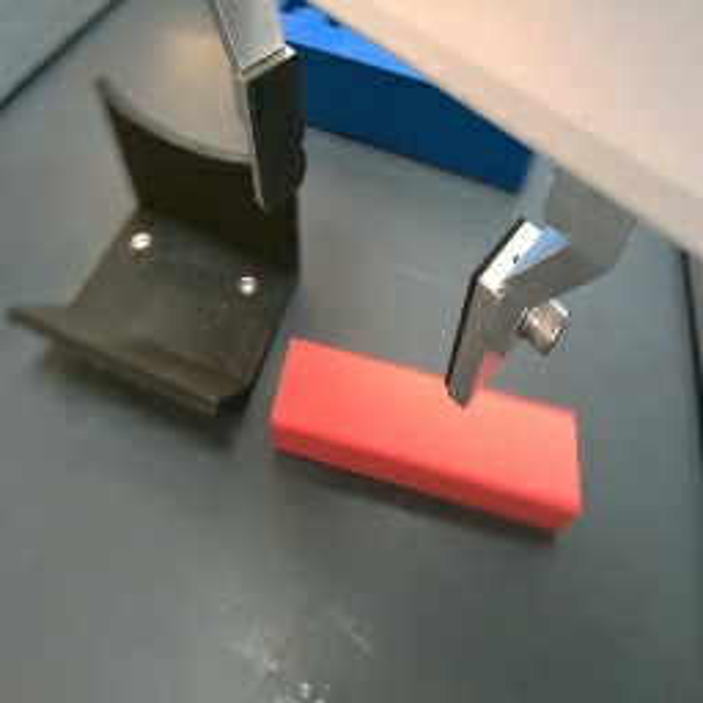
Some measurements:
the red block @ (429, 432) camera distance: 21.1 cm
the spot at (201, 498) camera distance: 21.8 cm
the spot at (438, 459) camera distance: 20.5 cm
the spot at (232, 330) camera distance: 25.3 cm
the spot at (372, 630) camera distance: 19.7 cm
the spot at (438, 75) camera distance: 7.5 cm
